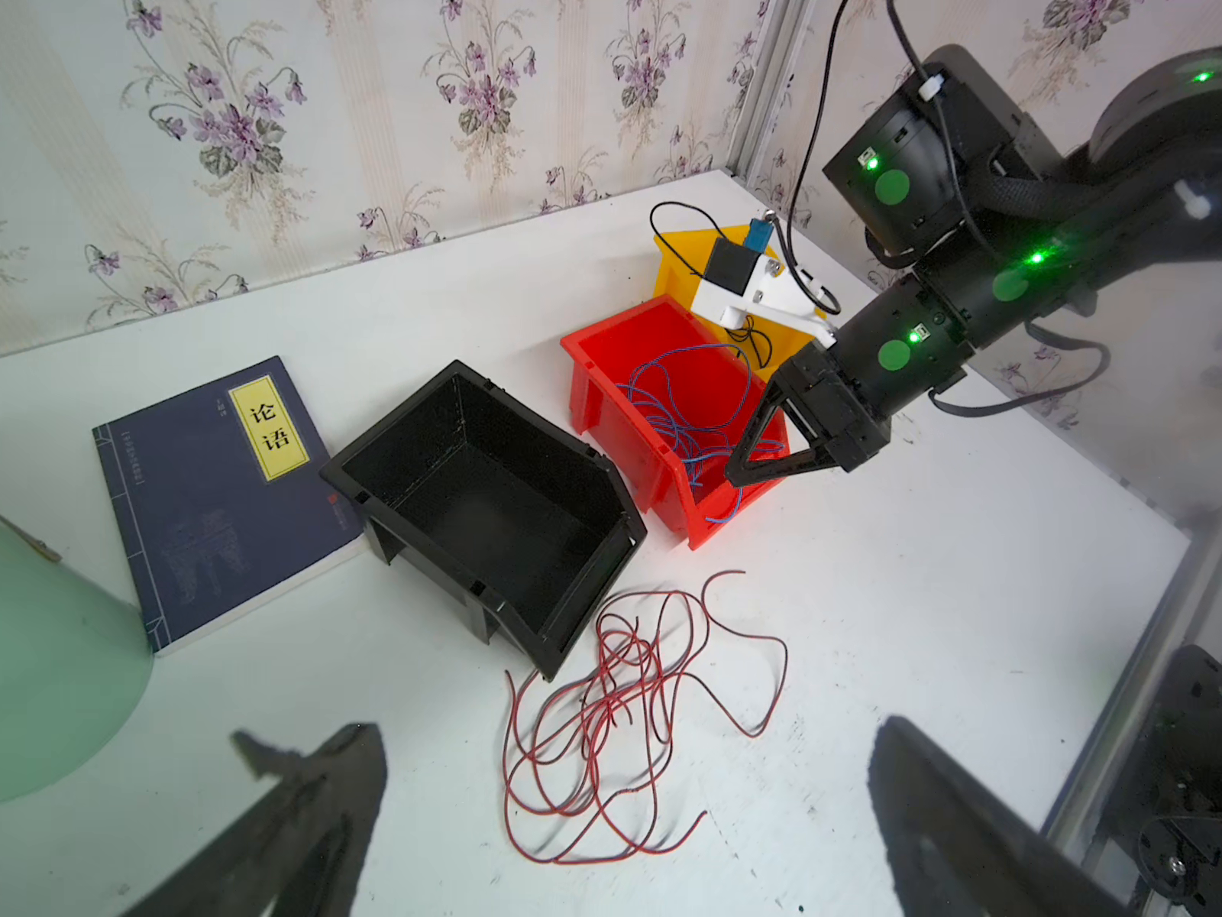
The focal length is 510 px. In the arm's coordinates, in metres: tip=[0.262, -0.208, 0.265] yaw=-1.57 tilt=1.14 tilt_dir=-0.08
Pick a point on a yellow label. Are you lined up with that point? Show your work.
Yellow label: at (278, 447)
Spot straight below the gripper: (550, 834)
Gap right in the picture ≈ -0.226 m
Gap up in the picture ≈ 0.222 m
Picture right, in the arm's axes = (cos(yaw), sin(yaw)) = (cos(-1.57), sin(-1.57)) = (0.001, -1.000)
Picture up, in the arm's axes = (-sin(yaw), cos(yaw)) = (1.000, 0.001)
Move = gap right * picture right + gap up * picture up = -0.226 * (0.001, -1.000) + 0.222 * (1.000, 0.001) = (0.222, 0.226) m
Target = tip + move = (0.262, -0.208) + (0.222, 0.226) = (0.484, 0.018) m
Distance to move = sqrt(0.222^2 + 0.226^2) = 0.317 m
Lined up (within 0.02 m)? 0.317 >= 0.02, so no
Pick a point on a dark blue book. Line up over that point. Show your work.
Dark blue book: at (233, 520)
Spot straight below the gripper: (550, 834)
Gap right in the picture ≈ -0.233 m
Gap up in the picture ≈ 0.164 m
Picture right, in the arm's axes = (cos(yaw), sin(yaw)) = (cos(-1.57), sin(-1.57)) = (0.001, -1.000)
Picture up, in the arm's axes = (-sin(yaw), cos(yaw)) = (1.000, 0.001)
Move = gap right * picture right + gap up * picture up = -0.233 * (0.001, -1.000) + 0.164 * (1.000, 0.001) = (0.164, 0.233) m
Target = tip + move = (0.262, -0.208) + (0.164, 0.233) = (0.426, 0.025) m
Distance to move = sqrt(0.164^2 + 0.233^2) = 0.285 m
Lined up before the move (within 0.02 m)? 0.285 >= 0.02, so no
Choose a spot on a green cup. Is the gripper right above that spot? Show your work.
Green cup: at (29, 660)
Spot straight below the gripper: (550, 834)
Gap right in the picture ≈ -0.244 m
Gap up in the picture ≈ 0.054 m
Picture right, in the arm's axes = (cos(yaw), sin(yaw)) = (cos(-1.57), sin(-1.57)) = (0.001, -1.000)
Picture up, in the arm's axes = (-sin(yaw), cos(yaw)) = (1.000, 0.001)
Move = gap right * picture right + gap up * picture up = -0.244 * (0.001, -1.000) + 0.054 * (1.000, 0.001) = (0.054, 0.244) m
Target = tip + move = (0.262, -0.208) + (0.054, 0.244) = (0.316, 0.036) m
Distance to move = sqrt(0.054^2 + 0.244^2) = 0.250 m
Lined up (within 0.02 m)? 0.250 >= 0.02, so no
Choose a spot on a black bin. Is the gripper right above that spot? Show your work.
Black bin: at (497, 501)
Spot straight below the gripper: (550, 834)
Gap right in the picture ≈ -0.060 m
Gap up in the picture ≈ 0.200 m
Picture right, in the arm's axes = (cos(yaw), sin(yaw)) = (cos(-1.57), sin(-1.57)) = (0.001, -1.000)
Picture up, in the arm's axes = (-sin(yaw), cos(yaw)) = (1.000, 0.001)
Move = gap right * picture right + gap up * picture up = -0.060 * (0.001, -1.000) + 0.200 * (1.000, 0.001) = (0.200, 0.060) m
Target = tip + move = (0.262, -0.208) + (0.200, 0.060) = (0.462, -0.148) m
Distance to move = sqrt(0.200^2 + 0.060^2) = 0.209 m
Lined up (within 0.02 m)? 0.209 >= 0.02, so no
